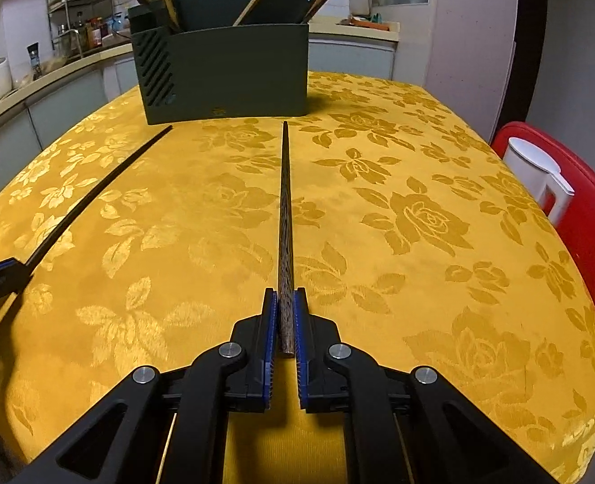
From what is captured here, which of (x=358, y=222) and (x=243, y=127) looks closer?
(x=358, y=222)

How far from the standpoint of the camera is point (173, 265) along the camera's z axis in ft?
0.475

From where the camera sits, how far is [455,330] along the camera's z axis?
121mm

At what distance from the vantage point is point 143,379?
6.2 centimetres

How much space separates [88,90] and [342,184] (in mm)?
1156

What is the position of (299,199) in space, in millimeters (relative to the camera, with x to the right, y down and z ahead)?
(1, -29, 190)

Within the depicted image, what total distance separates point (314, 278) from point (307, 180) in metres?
0.091

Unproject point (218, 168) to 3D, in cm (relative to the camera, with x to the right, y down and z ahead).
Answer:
(-6.5, -6.1, 21.7)

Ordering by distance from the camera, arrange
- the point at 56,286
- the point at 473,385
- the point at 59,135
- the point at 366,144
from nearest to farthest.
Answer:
the point at 473,385
the point at 56,286
the point at 366,144
the point at 59,135

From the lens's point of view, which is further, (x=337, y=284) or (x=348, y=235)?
(x=348, y=235)

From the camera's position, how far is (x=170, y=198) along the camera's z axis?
188 mm

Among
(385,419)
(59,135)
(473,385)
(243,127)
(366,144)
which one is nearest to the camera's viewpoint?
(385,419)

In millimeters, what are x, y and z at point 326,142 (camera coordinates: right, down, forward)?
(28, -96, 255)

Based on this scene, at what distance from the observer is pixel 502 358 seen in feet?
0.352

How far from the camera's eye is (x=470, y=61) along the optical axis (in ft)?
1.851

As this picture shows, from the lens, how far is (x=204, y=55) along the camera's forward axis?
0.791ft

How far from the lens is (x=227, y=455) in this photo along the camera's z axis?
0.081 m

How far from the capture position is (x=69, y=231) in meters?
0.159

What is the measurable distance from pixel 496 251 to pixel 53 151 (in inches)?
20.80

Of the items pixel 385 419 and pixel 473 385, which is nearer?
pixel 385 419

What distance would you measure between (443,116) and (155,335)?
44.7 cm

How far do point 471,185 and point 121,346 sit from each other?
11.43 inches

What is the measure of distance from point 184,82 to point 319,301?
28.6 cm
